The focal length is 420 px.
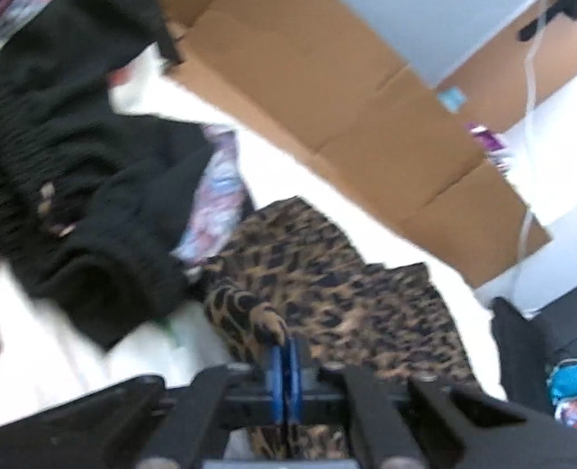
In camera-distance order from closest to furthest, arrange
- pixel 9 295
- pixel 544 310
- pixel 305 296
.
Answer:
pixel 9 295
pixel 305 296
pixel 544 310

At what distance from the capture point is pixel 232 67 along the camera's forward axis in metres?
0.663

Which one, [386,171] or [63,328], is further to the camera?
[386,171]

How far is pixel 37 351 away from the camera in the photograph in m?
0.226

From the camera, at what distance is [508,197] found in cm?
70.7

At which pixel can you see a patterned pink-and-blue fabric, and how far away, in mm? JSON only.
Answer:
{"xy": [217, 190], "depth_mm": 367}

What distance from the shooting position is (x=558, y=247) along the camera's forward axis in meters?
0.758

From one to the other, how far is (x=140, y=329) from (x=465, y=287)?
65.6cm

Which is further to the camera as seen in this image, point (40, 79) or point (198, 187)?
point (198, 187)

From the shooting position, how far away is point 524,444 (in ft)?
0.207

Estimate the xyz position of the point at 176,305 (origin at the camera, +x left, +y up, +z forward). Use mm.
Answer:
(83, -52, 295)

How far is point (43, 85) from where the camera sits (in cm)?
25.2

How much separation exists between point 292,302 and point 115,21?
13.06 inches

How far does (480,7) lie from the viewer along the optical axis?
1.921 feet

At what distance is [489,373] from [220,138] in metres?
0.625

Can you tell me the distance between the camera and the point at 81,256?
229mm

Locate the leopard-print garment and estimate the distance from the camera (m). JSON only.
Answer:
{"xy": [329, 296], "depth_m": 0.447}

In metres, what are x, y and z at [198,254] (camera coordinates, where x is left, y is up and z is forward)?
(0.069, -0.015, 0.314)

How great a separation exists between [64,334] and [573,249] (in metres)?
0.931
